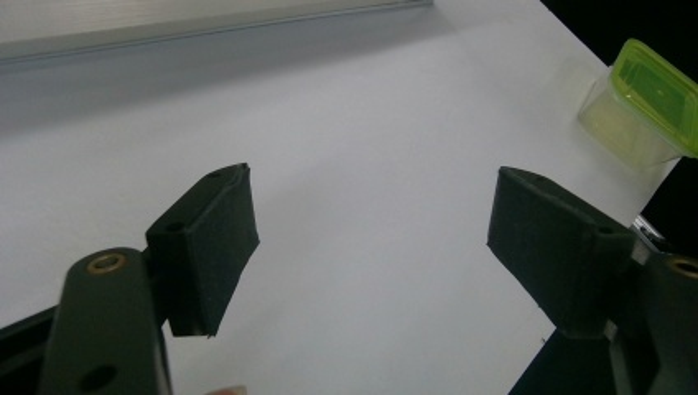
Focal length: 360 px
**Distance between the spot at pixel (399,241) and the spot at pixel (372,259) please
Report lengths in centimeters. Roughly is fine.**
Approximately 2 centimeters.

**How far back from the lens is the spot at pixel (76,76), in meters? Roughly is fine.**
Approximately 0.20 meters.

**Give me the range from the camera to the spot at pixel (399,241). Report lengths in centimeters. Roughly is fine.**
Approximately 22 centimeters.

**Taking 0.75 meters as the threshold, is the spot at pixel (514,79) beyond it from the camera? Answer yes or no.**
No.

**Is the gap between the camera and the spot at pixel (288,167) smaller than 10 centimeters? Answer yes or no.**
No.

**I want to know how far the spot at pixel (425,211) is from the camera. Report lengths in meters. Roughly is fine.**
Approximately 0.24 meters.

